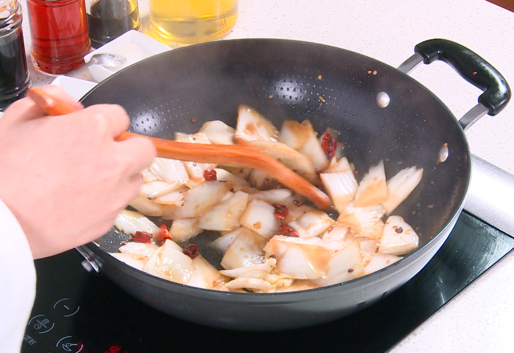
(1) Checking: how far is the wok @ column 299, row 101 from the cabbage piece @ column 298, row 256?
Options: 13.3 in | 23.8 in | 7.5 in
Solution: 7.5 in
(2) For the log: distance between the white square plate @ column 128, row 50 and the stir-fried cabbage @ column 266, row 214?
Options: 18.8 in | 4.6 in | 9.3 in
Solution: 9.3 in
